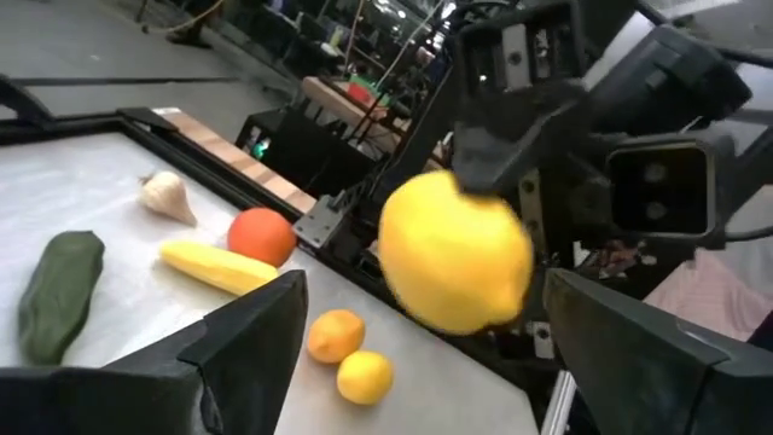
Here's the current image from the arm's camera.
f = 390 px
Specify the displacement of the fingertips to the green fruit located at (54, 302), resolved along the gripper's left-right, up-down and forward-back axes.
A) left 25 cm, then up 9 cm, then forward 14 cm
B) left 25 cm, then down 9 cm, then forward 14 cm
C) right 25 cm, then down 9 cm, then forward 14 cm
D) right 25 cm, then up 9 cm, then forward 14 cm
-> B
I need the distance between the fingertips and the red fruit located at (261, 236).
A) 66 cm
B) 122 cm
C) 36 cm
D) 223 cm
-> C
